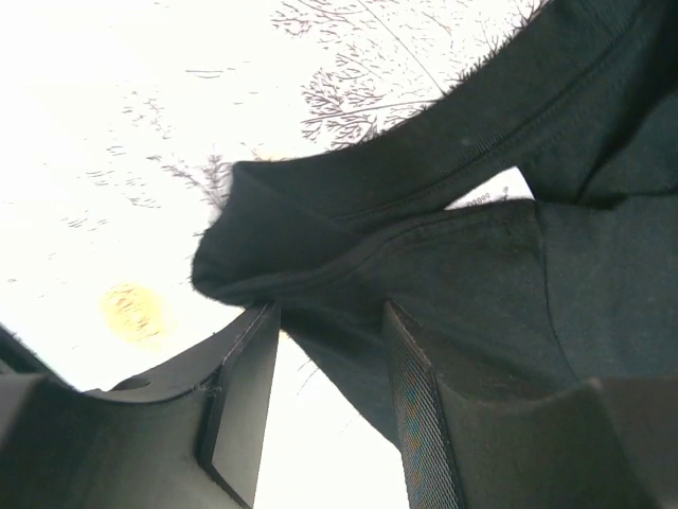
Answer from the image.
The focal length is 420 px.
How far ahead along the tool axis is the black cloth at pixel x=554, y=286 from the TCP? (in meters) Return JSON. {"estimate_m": 0.009}
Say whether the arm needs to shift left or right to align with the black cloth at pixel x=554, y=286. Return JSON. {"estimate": "right"}
